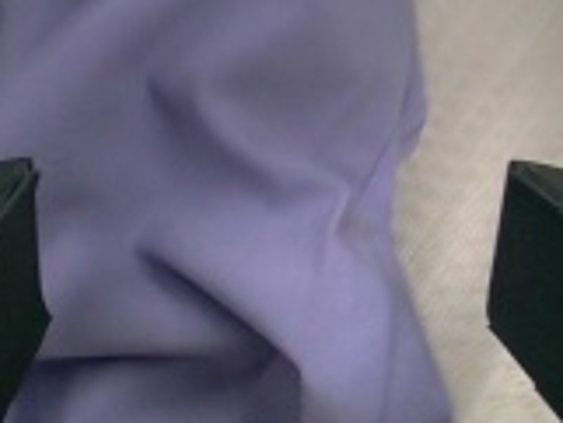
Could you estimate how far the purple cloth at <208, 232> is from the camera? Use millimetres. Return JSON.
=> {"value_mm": 145}
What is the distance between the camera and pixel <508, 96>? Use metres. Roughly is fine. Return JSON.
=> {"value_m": 0.19}
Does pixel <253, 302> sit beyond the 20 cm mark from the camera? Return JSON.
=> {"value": false}
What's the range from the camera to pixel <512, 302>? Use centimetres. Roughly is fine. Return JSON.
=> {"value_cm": 10}
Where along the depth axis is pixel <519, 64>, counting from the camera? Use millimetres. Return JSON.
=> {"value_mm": 190}
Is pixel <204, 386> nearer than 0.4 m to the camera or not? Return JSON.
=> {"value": true}
